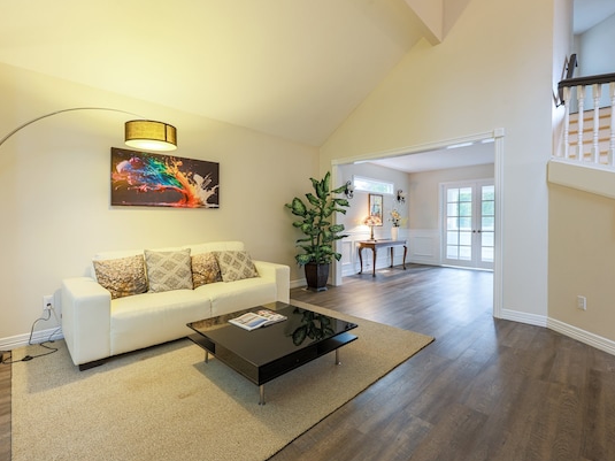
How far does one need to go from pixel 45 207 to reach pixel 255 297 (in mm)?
2229

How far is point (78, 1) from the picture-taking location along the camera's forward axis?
86.8 inches

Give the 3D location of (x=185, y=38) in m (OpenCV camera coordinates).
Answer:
(-1.19, -1.87, 2.78)

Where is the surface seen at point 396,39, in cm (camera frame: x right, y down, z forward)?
(117, -255, 397)

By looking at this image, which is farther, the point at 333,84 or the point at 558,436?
the point at 333,84

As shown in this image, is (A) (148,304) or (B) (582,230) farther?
(B) (582,230)

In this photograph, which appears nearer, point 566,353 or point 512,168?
point 566,353

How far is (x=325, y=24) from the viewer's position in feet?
10.8

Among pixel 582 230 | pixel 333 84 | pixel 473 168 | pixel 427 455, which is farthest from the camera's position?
pixel 473 168

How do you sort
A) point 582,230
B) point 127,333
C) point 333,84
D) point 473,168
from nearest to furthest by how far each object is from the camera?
point 127,333, point 582,230, point 333,84, point 473,168

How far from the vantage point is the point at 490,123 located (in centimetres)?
360

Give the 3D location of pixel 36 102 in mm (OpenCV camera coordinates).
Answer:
(-2537, -1192, 2596)

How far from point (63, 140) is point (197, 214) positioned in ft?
5.07

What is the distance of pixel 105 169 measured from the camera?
3.02 meters

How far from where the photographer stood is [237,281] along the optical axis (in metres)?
3.40

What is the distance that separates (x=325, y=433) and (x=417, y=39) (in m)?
4.76

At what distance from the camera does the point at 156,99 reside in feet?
10.9

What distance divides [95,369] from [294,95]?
3.78 m

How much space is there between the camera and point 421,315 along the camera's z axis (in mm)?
3670

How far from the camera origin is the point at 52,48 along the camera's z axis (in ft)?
8.05

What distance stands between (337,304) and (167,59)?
3529 millimetres

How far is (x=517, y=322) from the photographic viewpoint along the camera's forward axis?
11.3 ft

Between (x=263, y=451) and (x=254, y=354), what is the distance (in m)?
0.50
